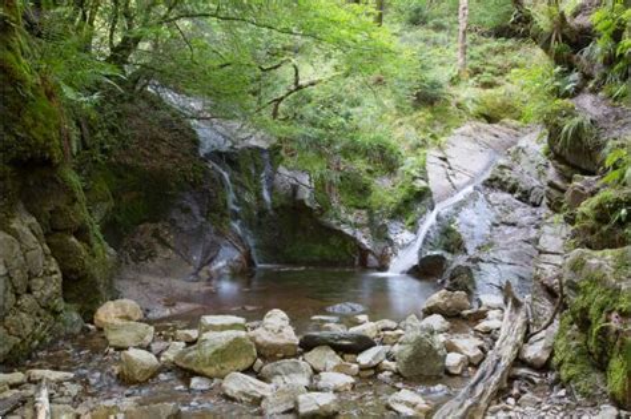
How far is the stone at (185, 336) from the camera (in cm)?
537.5
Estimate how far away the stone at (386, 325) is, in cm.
593.0
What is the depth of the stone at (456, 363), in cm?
470.3
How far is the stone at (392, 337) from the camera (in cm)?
547.9
